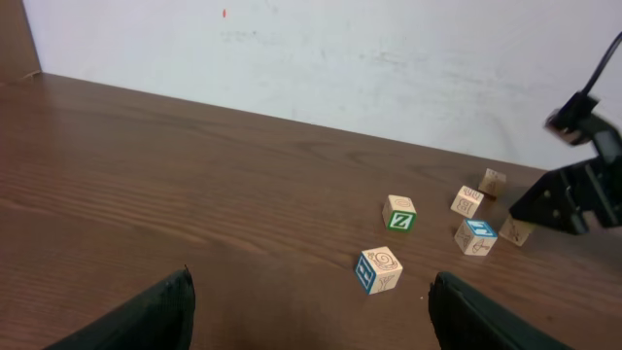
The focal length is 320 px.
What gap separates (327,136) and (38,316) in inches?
17.48

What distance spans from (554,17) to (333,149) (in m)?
0.395

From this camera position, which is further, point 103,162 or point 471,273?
point 103,162

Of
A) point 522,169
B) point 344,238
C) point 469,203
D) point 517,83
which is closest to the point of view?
point 344,238

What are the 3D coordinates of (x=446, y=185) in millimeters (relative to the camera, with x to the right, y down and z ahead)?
(210, 15, 498)

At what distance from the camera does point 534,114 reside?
1.835ft

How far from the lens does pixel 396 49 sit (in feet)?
1.710

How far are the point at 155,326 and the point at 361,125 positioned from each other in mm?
554

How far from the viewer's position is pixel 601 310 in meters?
0.332

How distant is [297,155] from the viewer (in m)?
0.496

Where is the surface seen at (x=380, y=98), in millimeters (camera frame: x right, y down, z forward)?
(120, -138, 566)

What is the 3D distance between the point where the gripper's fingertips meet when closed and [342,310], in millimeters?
201

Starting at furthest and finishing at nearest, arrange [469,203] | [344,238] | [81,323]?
[469,203] → [344,238] → [81,323]

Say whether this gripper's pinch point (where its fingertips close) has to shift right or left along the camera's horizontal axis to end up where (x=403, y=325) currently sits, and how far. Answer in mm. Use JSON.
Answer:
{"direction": "right", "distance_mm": 80}

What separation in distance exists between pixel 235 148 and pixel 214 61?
0.605 feet

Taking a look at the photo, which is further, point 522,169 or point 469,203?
point 522,169

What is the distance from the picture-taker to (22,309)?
0.750ft

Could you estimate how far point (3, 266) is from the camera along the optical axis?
0.835ft

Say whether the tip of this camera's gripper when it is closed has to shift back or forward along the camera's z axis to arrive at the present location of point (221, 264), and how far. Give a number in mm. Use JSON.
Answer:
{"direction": "forward", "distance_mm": 200}

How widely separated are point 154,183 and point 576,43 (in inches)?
25.96

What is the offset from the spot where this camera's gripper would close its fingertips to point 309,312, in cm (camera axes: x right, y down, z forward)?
(-0.2, 8.4, 17.4)

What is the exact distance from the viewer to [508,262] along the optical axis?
0.370 metres

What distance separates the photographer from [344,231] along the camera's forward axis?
365mm

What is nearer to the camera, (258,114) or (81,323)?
(81,323)

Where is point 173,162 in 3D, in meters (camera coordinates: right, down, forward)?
(-0.187, -0.017, 0.420)

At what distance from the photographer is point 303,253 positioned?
0.326 metres

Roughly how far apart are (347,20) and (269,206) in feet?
1.084
